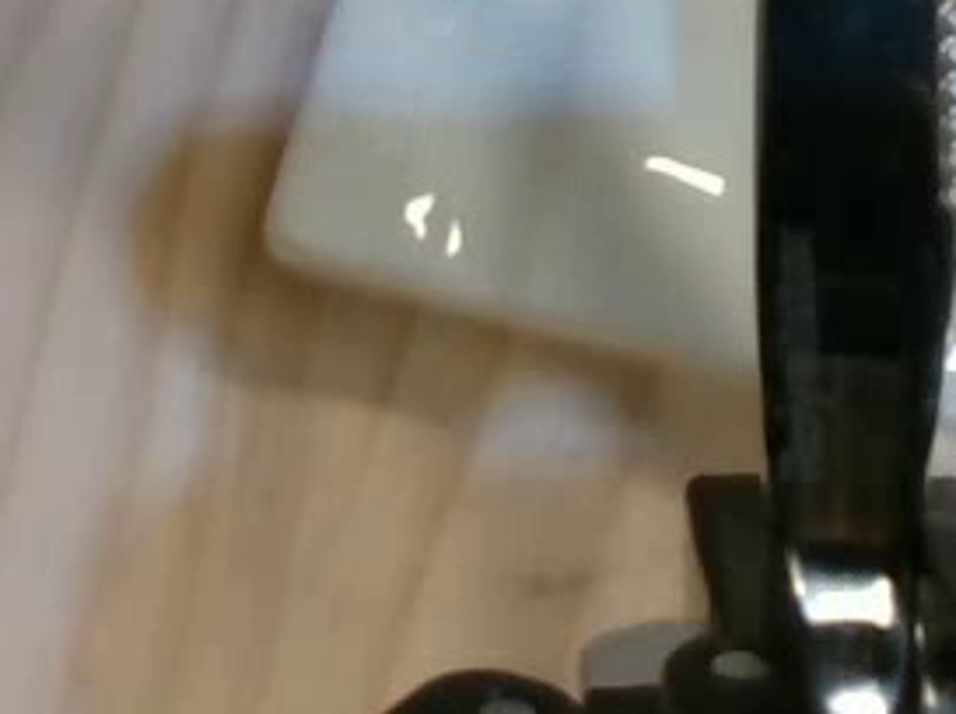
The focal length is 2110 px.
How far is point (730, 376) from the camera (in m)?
0.220
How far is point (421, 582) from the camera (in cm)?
24.2
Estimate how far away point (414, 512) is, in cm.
24.2
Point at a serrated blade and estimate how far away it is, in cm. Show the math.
Location: (852, 127)
Edge pixels: (761, 73), (943, 73)
Size in the image = 943 - 761 = 182 px
True size: about 1.4 cm
Depth = focal length * true size / size in the image = 2110 * 1.4 / 182 = 16.2 cm
